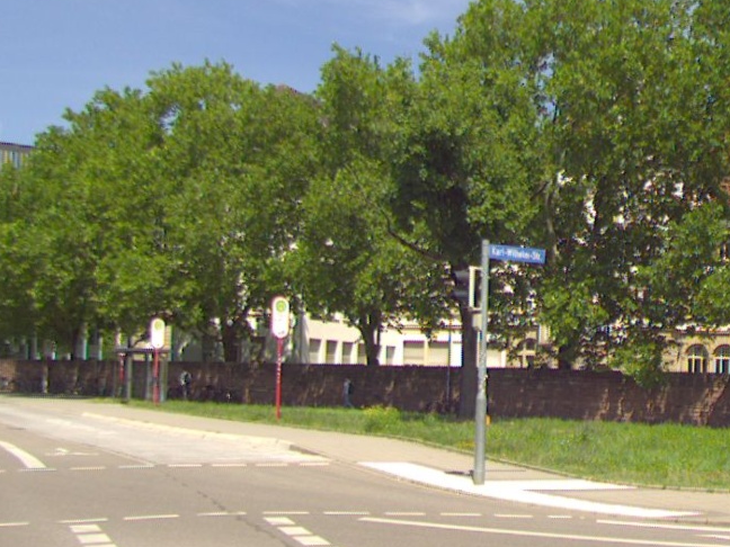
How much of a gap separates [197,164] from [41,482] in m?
42.0

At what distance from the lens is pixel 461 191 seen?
30.6 metres

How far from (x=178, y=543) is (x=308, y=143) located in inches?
1918

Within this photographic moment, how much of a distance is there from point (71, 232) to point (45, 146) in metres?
14.3

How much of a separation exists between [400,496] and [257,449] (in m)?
7.90

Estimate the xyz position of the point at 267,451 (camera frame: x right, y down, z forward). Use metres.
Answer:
(-1.72, 3.12, 20.54)

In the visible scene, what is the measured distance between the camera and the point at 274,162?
5276cm

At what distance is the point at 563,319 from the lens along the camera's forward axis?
44811 mm

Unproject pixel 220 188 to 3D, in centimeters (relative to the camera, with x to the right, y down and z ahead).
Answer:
(-712, -406, 5929)

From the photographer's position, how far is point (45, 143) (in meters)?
75.7

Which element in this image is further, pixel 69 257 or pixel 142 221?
pixel 69 257

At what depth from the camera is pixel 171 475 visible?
16.1m

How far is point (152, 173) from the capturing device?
60.9 m

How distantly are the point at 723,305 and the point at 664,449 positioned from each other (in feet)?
63.4

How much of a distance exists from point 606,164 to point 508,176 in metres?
14.6

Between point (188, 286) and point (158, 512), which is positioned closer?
point (158, 512)

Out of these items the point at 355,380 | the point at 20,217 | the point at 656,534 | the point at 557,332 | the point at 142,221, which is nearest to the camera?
the point at 656,534

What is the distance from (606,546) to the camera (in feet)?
34.6

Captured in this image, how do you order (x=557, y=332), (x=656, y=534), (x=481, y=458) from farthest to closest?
(x=557, y=332), (x=481, y=458), (x=656, y=534)

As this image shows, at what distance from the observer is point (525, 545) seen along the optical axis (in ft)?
33.8

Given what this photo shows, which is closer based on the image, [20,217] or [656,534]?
[656,534]

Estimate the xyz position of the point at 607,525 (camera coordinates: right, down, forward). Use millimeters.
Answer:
(2767, 2770, 12407)

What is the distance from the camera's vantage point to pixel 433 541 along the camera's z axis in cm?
1031
